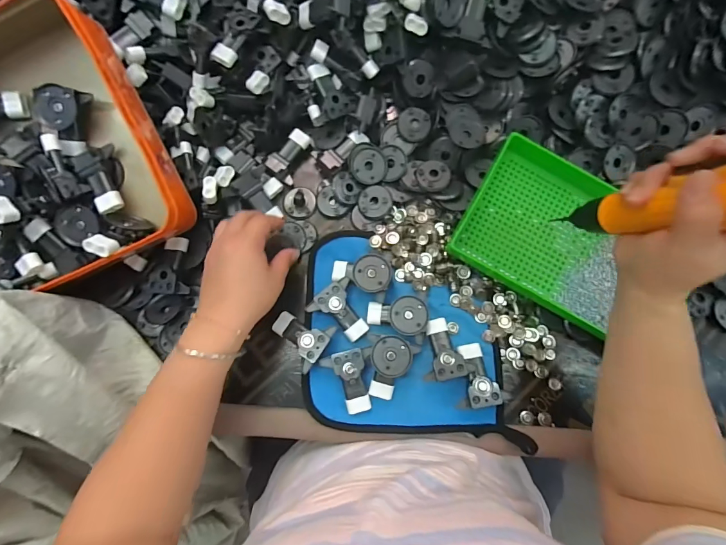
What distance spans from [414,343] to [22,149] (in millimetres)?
446

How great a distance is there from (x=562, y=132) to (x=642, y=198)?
0.209 metres

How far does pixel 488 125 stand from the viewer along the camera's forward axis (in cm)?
43.6

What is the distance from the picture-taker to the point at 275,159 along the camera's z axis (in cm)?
44.7

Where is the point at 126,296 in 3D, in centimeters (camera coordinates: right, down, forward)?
(-26.9, 2.7, 41.8)

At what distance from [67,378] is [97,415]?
4.8cm

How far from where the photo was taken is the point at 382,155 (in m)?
0.443

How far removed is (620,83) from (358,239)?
336 millimetres

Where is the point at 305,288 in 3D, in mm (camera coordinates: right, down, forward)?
(-67, 19, 428)

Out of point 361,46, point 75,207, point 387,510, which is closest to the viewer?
point 387,510

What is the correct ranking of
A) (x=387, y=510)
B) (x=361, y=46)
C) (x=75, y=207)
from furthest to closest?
(x=361, y=46), (x=75, y=207), (x=387, y=510)

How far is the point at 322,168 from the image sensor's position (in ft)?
1.531

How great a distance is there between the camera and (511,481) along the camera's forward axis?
385 mm

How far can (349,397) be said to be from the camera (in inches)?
15.16

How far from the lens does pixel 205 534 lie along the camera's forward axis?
0.654m

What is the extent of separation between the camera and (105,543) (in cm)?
26.2

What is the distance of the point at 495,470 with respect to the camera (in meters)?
0.373

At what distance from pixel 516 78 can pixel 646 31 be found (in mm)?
146

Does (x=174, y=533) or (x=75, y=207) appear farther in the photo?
(x=75, y=207)

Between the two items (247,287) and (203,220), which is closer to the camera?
(247,287)

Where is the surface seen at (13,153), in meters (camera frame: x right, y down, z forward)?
(-0.348, -0.118, 0.365)

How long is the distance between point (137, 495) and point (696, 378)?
0.430 metres
